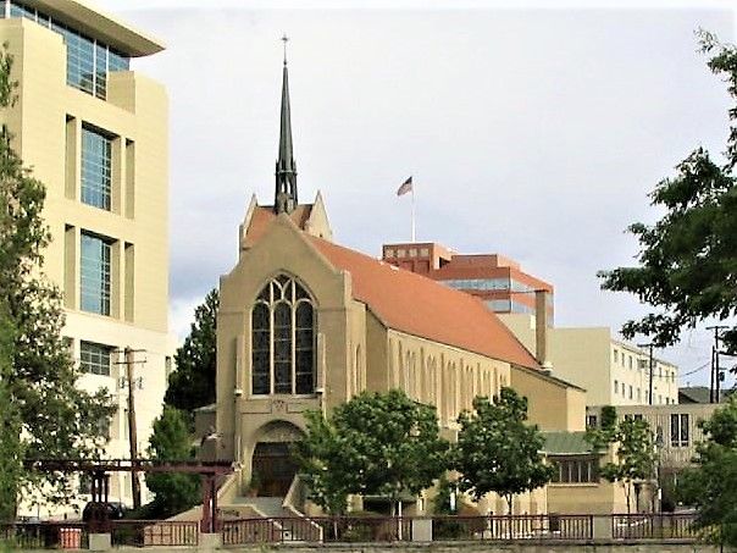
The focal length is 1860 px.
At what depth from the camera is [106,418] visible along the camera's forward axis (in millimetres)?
64688

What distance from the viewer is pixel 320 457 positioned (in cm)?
7981

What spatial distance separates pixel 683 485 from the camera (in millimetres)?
40344

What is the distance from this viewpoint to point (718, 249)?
27.7 m

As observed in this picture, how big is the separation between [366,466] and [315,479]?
3.81 m

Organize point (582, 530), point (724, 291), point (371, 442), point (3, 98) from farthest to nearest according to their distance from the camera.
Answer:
point (371, 442), point (582, 530), point (3, 98), point (724, 291)

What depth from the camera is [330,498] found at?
77.6 m

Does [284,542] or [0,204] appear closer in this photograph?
[0,204]

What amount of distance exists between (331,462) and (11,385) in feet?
77.1

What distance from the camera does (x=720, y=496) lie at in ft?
105

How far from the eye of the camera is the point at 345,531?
212 feet

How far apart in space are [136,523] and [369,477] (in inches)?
526

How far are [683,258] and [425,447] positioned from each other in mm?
49931

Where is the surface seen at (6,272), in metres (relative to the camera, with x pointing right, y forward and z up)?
(-10.74, 55.31, 0.11)

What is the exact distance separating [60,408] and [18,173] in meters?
9.34

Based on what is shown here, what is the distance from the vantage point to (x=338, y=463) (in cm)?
7756

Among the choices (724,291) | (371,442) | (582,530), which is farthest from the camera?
(371,442)

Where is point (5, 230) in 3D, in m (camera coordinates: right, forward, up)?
(-9.84, 50.53, 1.26)

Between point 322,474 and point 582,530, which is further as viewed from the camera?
point 322,474

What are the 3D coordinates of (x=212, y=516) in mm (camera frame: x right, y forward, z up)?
(-5447, 65250, -8417)

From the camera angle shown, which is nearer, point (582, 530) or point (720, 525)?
point (720, 525)

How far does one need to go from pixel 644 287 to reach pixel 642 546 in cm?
2786

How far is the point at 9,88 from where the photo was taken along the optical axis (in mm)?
43969
